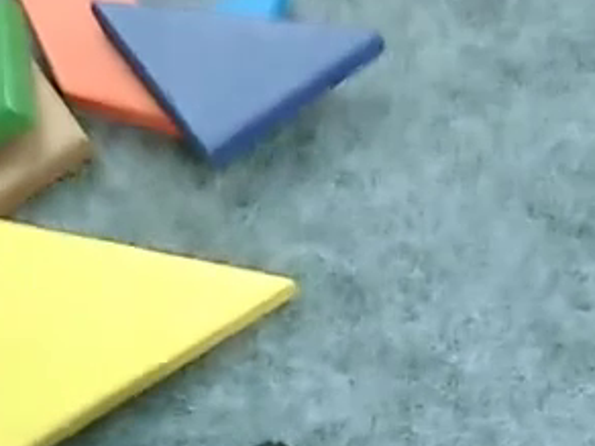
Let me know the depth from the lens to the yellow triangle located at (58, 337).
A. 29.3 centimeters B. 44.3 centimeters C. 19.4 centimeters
C. 19.4 centimeters

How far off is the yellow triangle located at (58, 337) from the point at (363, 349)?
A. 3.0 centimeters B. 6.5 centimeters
B. 6.5 centimeters

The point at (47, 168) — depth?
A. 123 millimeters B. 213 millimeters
B. 213 millimeters

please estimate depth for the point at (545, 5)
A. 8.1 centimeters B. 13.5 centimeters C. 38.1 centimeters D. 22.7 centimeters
D. 22.7 centimeters

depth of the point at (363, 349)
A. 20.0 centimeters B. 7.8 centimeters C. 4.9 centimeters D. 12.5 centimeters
A. 20.0 centimeters

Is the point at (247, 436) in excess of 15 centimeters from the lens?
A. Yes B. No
A. Yes

